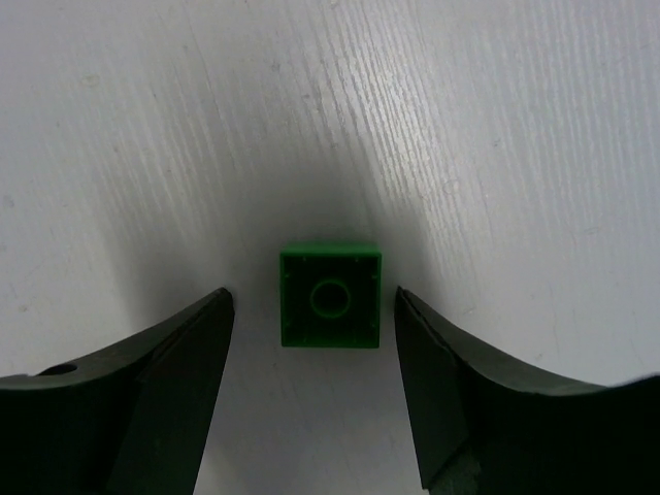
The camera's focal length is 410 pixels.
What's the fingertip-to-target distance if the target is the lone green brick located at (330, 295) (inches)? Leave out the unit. 0.8
